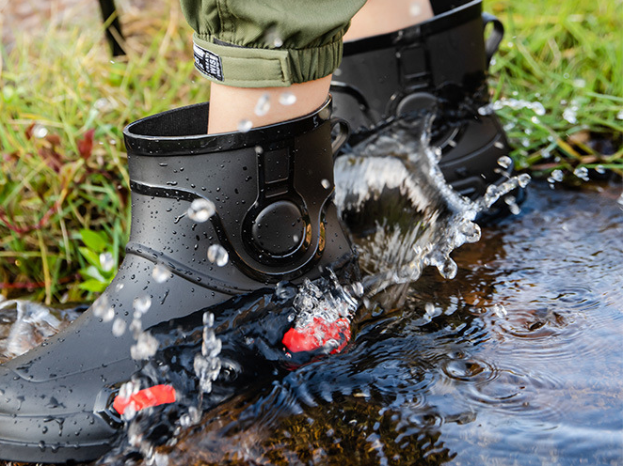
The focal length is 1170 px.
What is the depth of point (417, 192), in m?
0.861
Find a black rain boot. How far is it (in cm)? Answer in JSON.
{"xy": [170, 271], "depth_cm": 70.5}
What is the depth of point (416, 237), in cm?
83.8
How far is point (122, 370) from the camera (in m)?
0.677
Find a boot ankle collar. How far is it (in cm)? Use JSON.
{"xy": [197, 137], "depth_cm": 69.1}
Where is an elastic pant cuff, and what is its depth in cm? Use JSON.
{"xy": [263, 63], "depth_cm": 67.6}
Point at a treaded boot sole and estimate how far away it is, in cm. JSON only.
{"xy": [33, 449], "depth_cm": 65.8}
